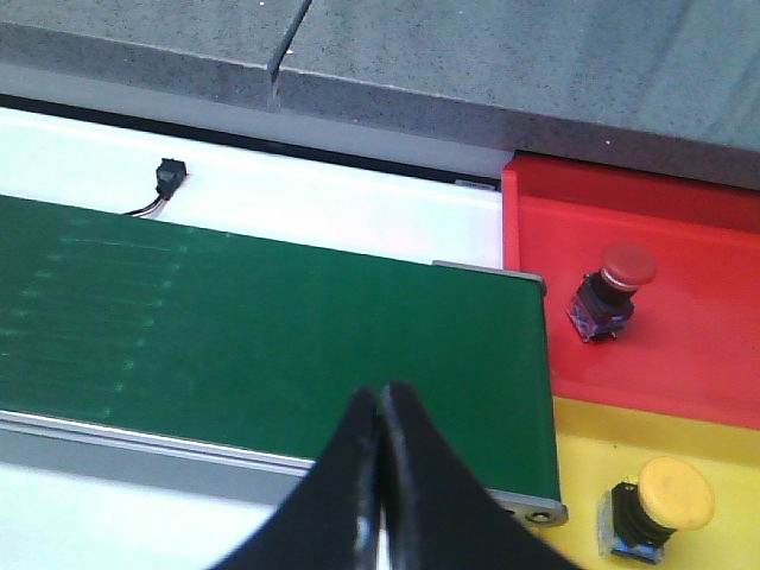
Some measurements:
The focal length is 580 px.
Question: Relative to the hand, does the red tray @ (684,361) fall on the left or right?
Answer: Right

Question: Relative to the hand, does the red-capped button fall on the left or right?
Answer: Right

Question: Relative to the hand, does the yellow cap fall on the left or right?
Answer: Right

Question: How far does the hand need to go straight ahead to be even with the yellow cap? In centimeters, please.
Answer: Around 13.2 cm

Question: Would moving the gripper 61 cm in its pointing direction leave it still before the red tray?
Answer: No

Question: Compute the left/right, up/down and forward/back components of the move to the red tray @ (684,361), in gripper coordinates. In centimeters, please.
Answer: 22.6 cm right; 14.3 cm down; 28.1 cm forward

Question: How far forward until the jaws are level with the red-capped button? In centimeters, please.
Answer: Around 26.8 cm

